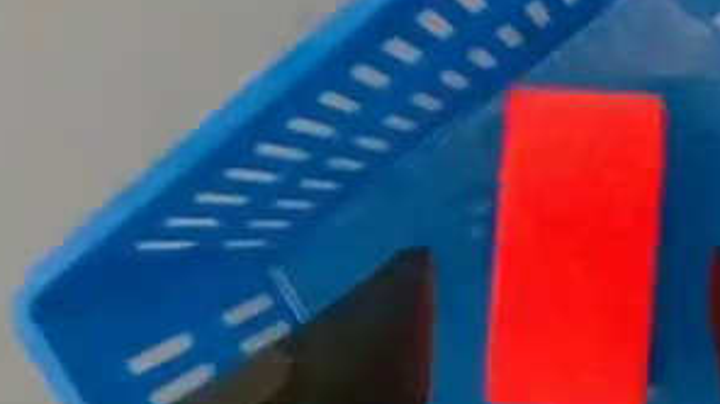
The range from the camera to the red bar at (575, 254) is 5 in.
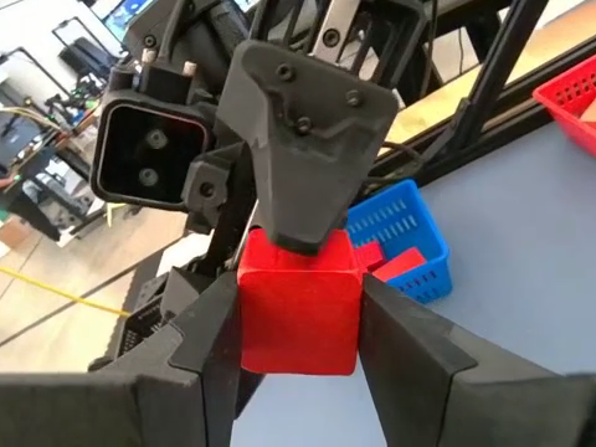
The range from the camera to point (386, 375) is 3 in.
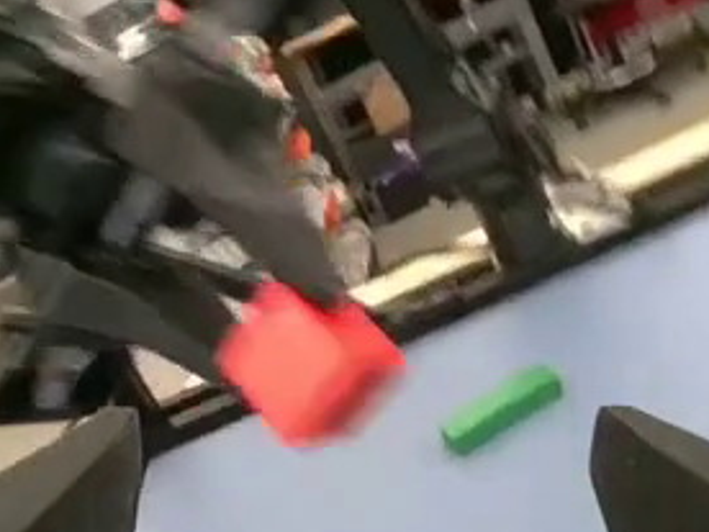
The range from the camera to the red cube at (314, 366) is 8 in.
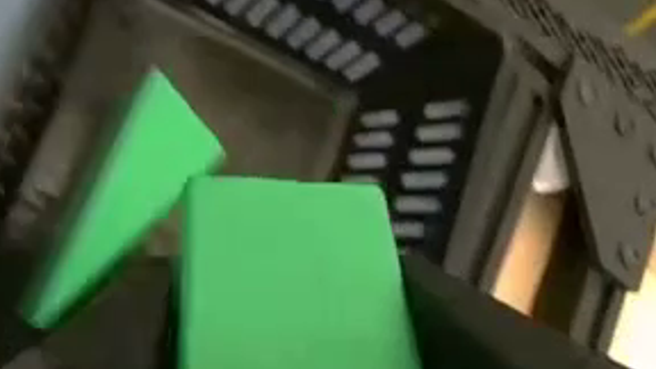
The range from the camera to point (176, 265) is 4 in.
